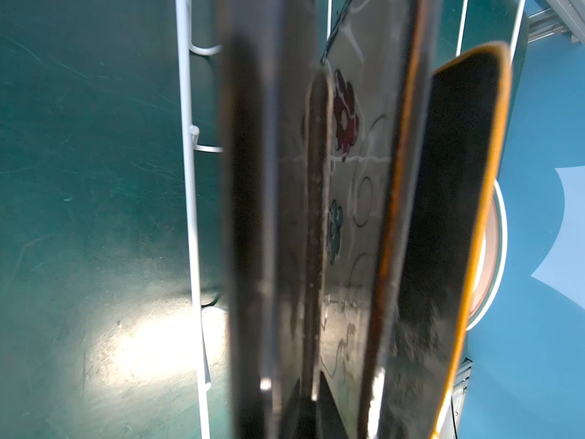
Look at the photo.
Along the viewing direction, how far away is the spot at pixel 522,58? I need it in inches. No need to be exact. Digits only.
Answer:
21
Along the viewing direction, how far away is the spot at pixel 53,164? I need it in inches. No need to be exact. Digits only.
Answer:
7
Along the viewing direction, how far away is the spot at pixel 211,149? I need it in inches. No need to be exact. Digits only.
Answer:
9
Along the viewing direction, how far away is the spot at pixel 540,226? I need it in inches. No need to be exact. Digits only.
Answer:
21
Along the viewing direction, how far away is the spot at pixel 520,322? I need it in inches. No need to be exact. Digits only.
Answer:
22
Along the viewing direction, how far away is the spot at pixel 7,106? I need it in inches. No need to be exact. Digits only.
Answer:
7
